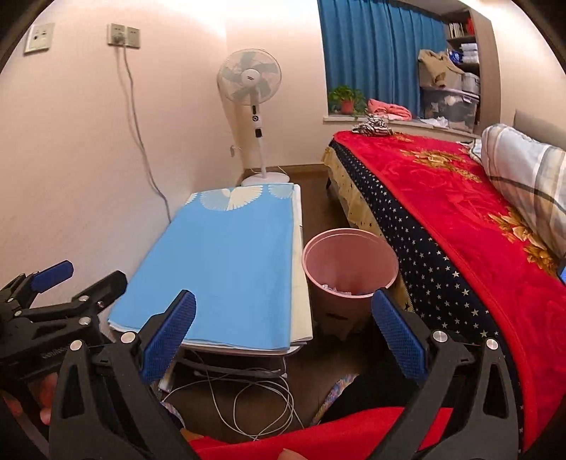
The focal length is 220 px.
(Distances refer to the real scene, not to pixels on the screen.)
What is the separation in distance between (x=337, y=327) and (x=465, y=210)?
46.5 cm

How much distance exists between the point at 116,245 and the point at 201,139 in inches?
30.17

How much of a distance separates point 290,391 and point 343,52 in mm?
2775

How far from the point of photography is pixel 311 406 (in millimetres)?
463

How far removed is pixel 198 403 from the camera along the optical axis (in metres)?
0.469

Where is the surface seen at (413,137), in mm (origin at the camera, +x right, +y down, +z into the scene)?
(854, -623, 1141)

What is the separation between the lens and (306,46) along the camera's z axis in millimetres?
1272

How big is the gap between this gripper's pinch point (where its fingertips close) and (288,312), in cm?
28.4

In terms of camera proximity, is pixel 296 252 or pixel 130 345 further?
pixel 296 252

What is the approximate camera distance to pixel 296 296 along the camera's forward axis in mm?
423

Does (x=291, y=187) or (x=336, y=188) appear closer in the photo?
(x=291, y=187)

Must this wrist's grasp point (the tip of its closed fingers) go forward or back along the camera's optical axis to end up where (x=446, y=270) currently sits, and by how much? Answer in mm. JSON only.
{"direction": "forward", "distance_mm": 171}

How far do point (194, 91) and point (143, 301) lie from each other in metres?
0.996

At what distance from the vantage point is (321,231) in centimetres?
122.2

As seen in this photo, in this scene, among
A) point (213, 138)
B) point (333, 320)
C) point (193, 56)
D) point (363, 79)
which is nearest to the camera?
point (333, 320)

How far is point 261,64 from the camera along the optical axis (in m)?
1.136

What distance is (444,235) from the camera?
34.4 cm

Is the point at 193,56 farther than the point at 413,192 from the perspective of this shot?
Yes

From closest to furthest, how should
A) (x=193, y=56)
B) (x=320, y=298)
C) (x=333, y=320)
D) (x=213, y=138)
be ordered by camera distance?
(x=320, y=298), (x=333, y=320), (x=193, y=56), (x=213, y=138)

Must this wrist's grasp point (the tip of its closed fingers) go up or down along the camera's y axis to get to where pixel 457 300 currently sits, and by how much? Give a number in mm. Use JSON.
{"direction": "down", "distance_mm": 77}

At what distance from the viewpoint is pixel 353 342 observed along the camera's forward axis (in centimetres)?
62.0

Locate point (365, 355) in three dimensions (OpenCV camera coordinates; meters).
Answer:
(0.262, 0.389, 0.576)

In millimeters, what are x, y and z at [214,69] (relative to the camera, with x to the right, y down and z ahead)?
(-455, -1086, 1101)

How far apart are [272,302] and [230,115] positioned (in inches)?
61.32

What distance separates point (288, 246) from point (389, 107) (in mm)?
1841

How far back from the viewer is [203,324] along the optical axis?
0.381 metres

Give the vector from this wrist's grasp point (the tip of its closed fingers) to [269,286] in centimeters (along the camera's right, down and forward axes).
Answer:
(-3.0, 7.8, 32.6)
